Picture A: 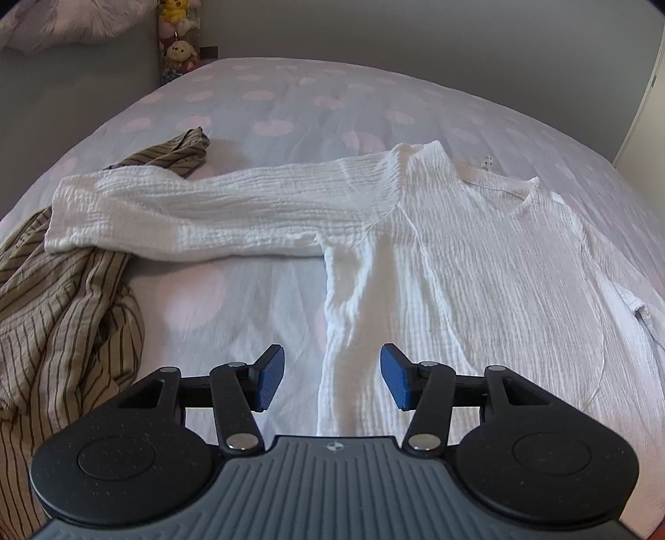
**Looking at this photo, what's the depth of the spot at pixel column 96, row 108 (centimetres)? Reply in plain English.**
About 100.8 centimeters from the camera.

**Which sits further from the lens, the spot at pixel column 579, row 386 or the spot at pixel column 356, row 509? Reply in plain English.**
The spot at pixel column 579, row 386 is more distant.

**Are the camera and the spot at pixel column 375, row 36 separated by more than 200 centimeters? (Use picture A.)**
no

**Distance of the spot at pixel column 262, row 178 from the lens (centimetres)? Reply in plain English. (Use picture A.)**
About 36.1 centimeters from the camera.

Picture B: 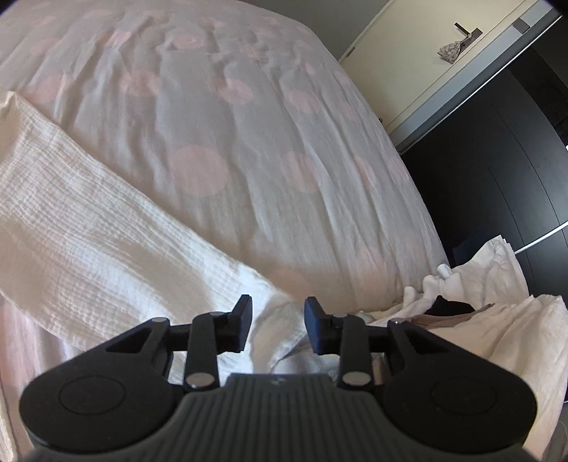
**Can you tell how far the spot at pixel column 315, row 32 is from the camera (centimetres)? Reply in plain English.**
Close to 148.1 centimeters.

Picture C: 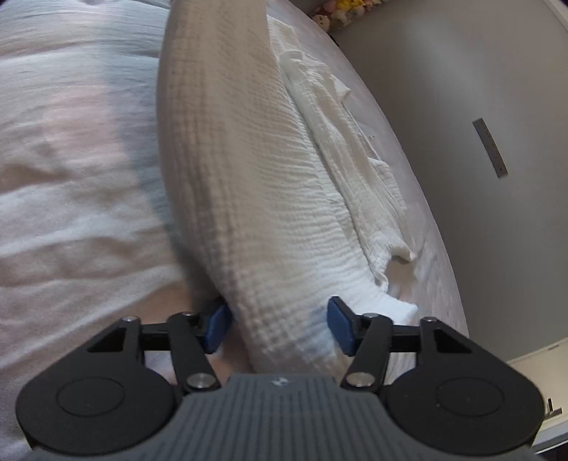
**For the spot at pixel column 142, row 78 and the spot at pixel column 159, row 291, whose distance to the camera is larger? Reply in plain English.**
That would be the spot at pixel column 142, row 78.

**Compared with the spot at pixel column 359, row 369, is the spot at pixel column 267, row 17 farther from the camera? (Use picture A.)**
yes

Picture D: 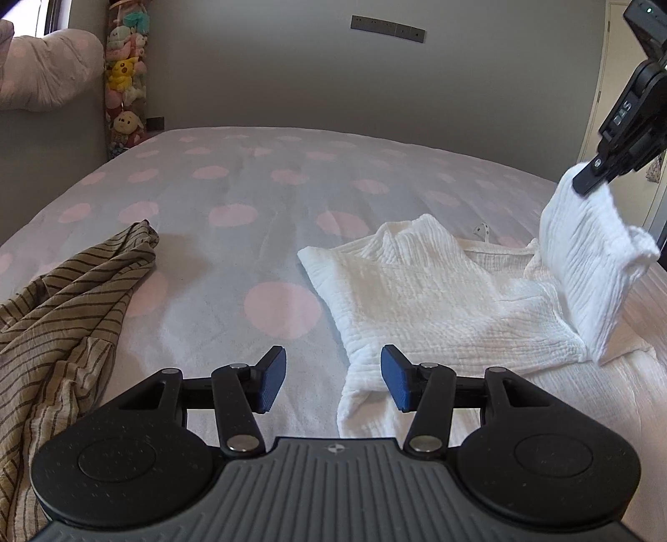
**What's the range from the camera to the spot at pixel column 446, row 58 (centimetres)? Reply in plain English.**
Looks like 140.1 centimeters.

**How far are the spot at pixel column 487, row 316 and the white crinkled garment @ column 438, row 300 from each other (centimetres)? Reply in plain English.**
Estimated: 5.3 centimeters.

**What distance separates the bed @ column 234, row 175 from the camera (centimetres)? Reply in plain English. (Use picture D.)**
Its depth is about 51.8 centimeters.

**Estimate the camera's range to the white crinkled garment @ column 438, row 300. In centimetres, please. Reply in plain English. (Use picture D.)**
Roughly 29.9 centimeters from the viewpoint.

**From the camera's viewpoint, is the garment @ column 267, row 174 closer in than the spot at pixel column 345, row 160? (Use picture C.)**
yes

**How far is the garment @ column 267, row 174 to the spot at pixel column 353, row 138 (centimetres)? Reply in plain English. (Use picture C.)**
About 29.1 centimeters, straight-line.

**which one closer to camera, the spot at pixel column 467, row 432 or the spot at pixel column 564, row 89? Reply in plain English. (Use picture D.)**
That would be the spot at pixel column 467, row 432.

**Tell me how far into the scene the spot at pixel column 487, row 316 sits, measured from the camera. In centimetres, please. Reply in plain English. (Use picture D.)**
Roughly 27.1 centimeters.

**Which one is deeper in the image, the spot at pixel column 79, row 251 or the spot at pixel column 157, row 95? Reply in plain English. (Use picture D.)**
My answer is the spot at pixel column 157, row 95.

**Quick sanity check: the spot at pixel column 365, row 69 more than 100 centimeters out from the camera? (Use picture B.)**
yes

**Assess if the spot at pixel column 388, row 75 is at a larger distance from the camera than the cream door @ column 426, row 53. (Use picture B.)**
yes

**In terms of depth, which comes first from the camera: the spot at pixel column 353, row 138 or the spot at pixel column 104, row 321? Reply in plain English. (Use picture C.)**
Pretty sure it's the spot at pixel column 104, row 321.

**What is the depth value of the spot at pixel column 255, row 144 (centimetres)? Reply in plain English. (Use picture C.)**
14.6 centimeters or so.

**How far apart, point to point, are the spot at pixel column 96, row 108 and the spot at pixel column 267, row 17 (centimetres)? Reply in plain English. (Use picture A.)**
Estimated: 106.6 centimeters.

